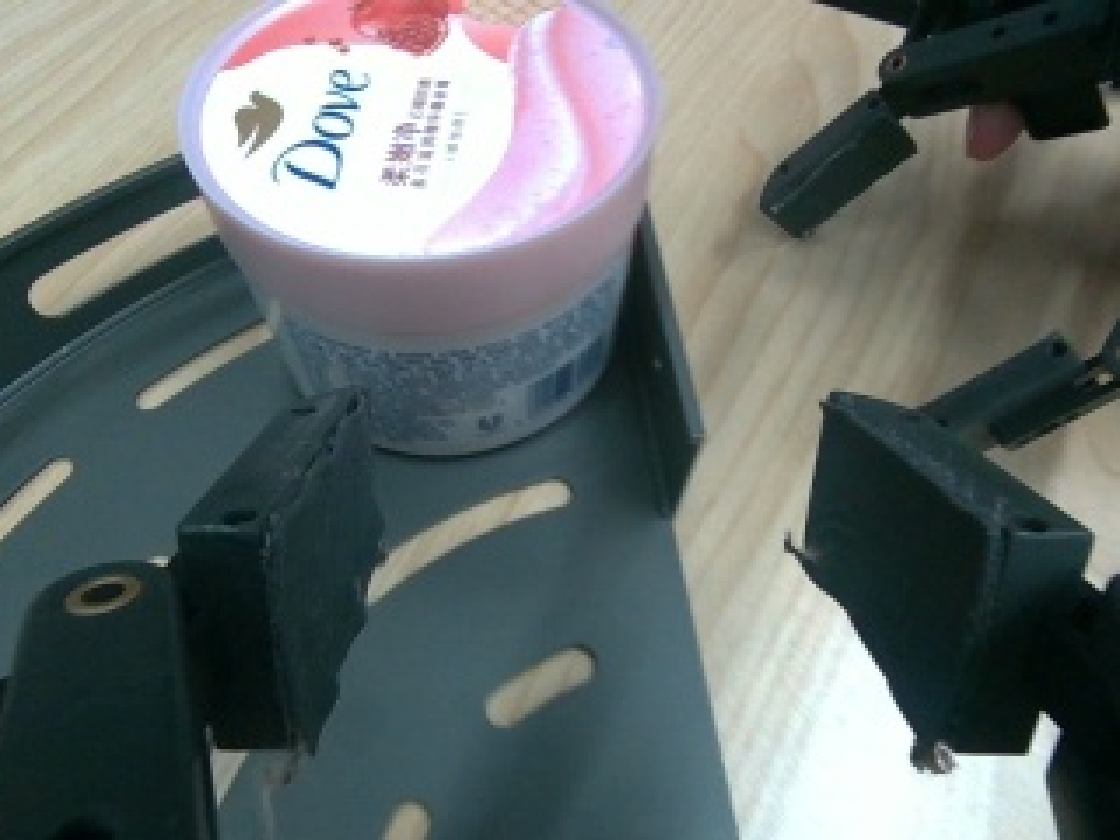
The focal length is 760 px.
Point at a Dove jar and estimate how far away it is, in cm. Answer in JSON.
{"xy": [418, 131], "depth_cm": 14.6}
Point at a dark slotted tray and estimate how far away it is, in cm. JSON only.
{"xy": [565, 586], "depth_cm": 17.2}
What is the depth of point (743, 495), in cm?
18.6
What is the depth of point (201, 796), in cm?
5.0
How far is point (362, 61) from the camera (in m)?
0.157
